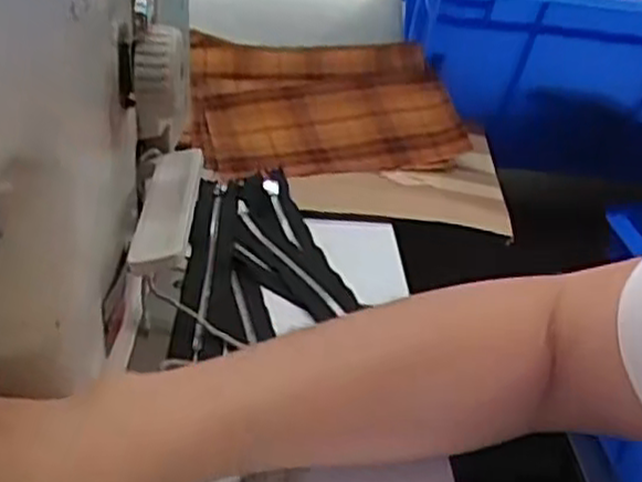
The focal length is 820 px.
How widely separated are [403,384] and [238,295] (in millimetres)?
154

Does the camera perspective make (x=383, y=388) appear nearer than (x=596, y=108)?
Yes

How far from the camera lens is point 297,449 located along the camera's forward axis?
1.027ft

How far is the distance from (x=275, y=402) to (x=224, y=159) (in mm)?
298

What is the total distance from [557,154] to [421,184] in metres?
0.229

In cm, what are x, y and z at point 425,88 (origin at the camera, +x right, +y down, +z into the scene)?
(8.2, -11.9, 63.7)

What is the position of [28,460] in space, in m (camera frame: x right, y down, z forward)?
(-0.095, 0.071, 0.268)

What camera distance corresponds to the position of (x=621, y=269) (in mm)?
348

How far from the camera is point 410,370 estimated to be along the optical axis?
32.4 centimetres

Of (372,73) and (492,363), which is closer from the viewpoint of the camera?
(492,363)

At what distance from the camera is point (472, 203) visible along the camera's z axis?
1.865ft

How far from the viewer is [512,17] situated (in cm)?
63.8

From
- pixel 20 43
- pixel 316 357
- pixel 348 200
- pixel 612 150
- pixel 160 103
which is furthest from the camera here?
pixel 612 150

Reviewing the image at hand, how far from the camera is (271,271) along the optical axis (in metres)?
0.476

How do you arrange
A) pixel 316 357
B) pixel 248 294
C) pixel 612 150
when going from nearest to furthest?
1. pixel 316 357
2. pixel 248 294
3. pixel 612 150

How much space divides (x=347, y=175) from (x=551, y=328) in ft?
0.827

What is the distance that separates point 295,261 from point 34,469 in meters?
0.239

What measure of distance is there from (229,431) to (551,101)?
0.506m

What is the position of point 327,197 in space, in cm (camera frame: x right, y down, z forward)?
(0.4, -2.9, 54.3)

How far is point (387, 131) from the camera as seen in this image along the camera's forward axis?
0.619m

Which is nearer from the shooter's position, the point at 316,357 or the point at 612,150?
the point at 316,357

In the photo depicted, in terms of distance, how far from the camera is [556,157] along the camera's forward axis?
753mm

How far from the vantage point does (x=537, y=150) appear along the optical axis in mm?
759
